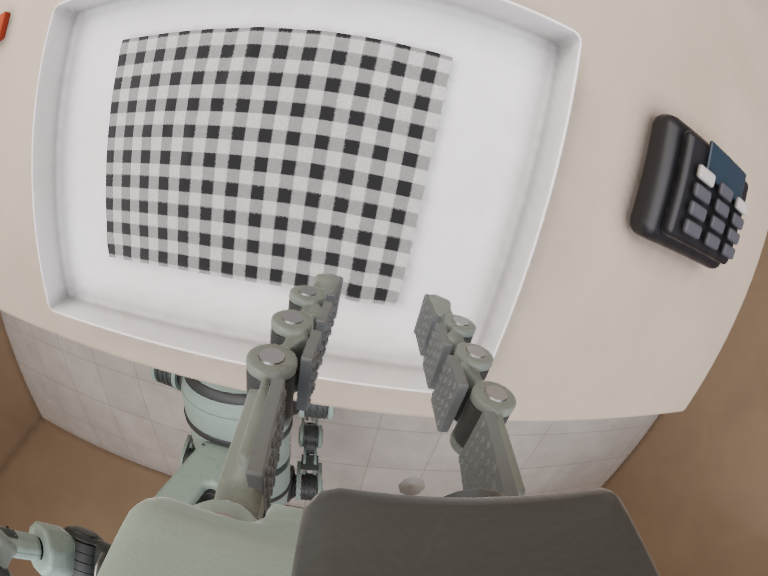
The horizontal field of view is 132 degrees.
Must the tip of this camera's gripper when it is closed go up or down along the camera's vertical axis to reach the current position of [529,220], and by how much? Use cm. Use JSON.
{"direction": "up", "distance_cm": 8.2}

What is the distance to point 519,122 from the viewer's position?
11.19 inches

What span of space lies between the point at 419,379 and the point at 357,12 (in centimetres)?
38.9

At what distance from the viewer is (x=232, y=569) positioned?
1.03 inches

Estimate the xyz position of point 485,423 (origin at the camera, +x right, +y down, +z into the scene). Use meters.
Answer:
(0.028, 0.038, 0.085)

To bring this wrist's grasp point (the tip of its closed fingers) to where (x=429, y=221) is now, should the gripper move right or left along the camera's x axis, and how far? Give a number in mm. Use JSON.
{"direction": "right", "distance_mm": 47}

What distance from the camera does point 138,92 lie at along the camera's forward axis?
243mm

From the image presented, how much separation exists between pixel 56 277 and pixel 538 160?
2.014 feet

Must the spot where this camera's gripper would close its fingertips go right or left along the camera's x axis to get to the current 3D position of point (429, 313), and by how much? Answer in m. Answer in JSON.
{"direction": "right", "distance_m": 0.022}

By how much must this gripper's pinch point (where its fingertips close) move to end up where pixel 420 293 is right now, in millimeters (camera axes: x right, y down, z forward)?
(41, -10, 205)

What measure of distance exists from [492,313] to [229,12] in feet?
1.396

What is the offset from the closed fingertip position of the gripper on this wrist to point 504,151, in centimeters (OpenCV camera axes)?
(12.1, -15.1, 14.7)

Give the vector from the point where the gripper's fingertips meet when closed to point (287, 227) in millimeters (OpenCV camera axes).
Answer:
(-93, -75, 167)

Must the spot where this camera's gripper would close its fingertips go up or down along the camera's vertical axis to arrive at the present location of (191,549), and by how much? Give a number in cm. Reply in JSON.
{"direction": "down", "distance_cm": 1.6}

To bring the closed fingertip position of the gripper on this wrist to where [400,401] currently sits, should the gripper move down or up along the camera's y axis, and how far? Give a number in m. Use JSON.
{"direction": "down", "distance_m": 0.133}

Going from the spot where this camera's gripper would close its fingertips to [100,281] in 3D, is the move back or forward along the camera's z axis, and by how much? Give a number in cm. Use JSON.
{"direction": "forward", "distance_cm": 18.0}

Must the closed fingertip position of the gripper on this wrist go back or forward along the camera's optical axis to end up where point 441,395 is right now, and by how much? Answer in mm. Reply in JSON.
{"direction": "back", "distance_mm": 37}

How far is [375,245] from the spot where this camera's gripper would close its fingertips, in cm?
18.7

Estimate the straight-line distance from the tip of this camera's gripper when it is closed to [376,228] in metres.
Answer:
0.186

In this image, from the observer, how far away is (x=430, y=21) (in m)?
0.242
